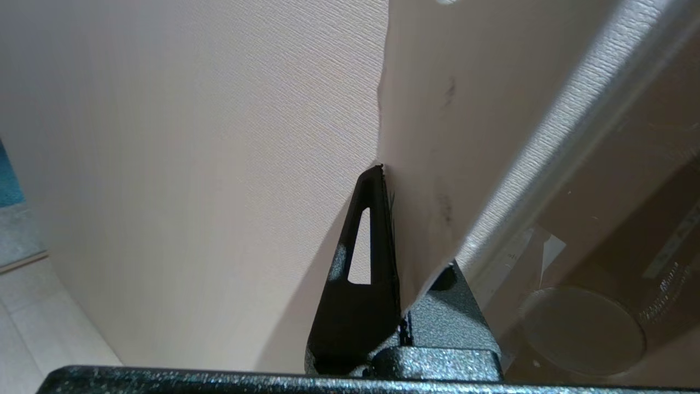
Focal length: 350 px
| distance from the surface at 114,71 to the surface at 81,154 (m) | 0.199 |
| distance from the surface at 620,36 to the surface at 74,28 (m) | 0.398 |
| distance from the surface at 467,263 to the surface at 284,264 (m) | 0.135 |
